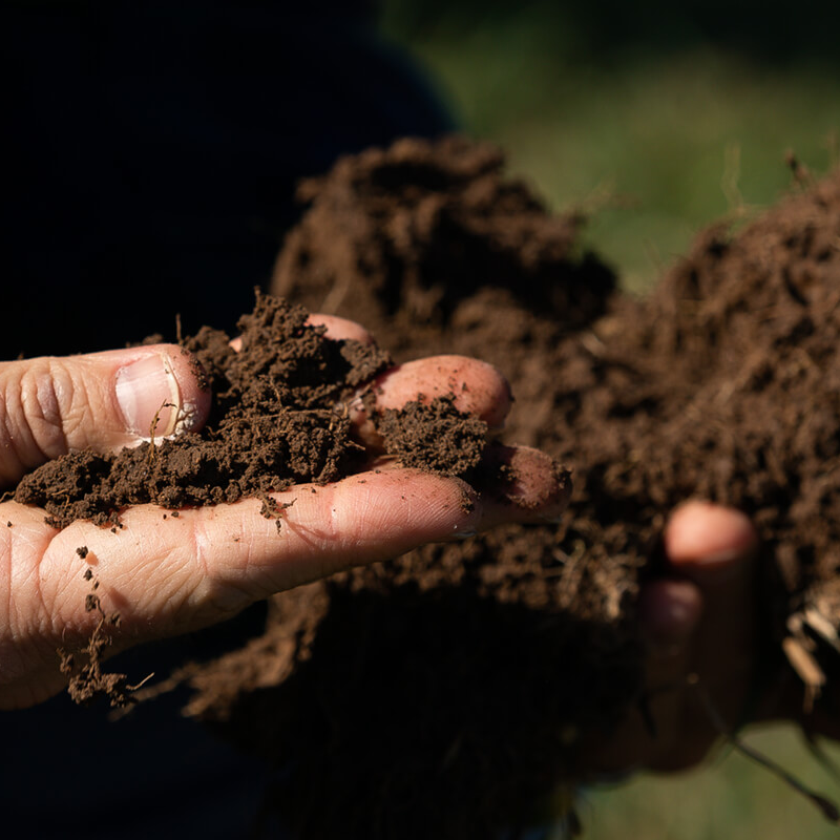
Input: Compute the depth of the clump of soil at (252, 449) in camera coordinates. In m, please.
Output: Roughly 0.235m.
